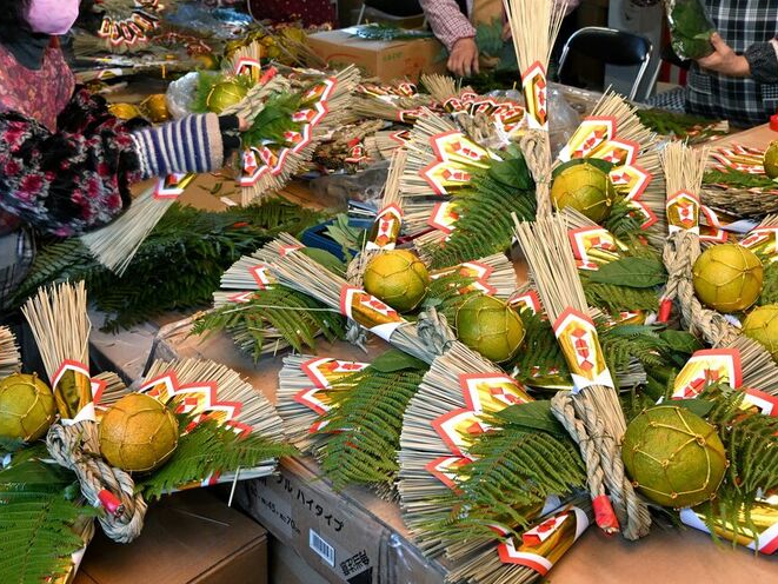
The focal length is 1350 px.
Before the grasp: does the green citrus fruit at (673, 456) fit within a 0.2 feet grip aperture? -> No.
Need depth of the green citrus fruit at (673, 456) from the camera. Give it in feet. Number only. -> 4.0
Please estimate how far the striped glove at (180, 145) lies from the rice straw bundle at (589, 376). Give it in feet. Number only. -> 2.2
the rice straw bundle at (589, 376) how wide
Give it in feet. Number only. -> 0.2
Straight-line distance, the cardboard box at (380, 54) to the green citrus fruit at (673, 456) in feet? Number only. -> 6.2
What's the camera depth reading for the striped glove at (180, 145) in feet? Number only. -> 5.7
